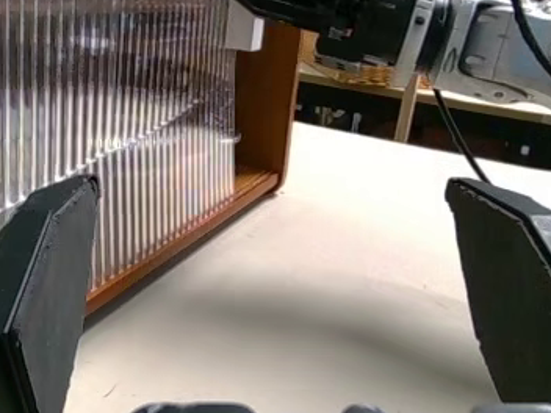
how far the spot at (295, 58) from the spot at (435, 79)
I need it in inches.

5.6 inches.

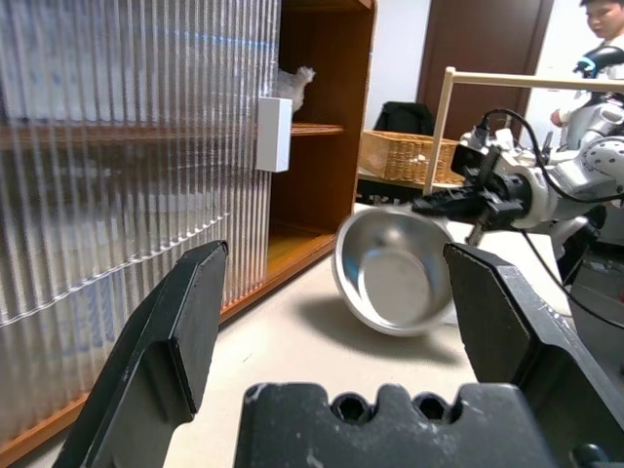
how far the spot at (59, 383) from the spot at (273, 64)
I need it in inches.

10.6 inches.

